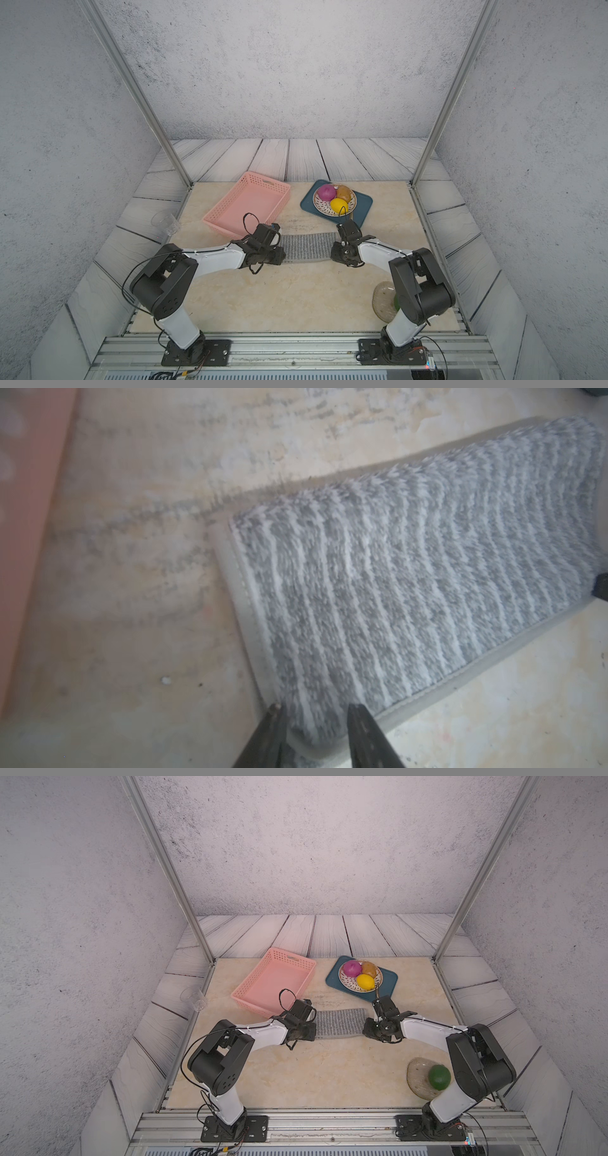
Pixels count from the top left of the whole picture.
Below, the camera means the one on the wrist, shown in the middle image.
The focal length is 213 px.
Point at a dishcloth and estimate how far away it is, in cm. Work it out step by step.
Location: (411, 585)
Edge pixels: (400, 467), (468, 681)
Size in pixels = sqrt((468 - 400)^2 + (681 - 467)^2) = 225 px
Physical size ≈ 12.1 cm
Distance = focal length * physical size / size in pixels = 213 * 12.1 / 225 = 11.5 cm
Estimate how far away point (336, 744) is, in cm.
10.0
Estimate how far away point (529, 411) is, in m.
0.157
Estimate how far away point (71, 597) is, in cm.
8.4
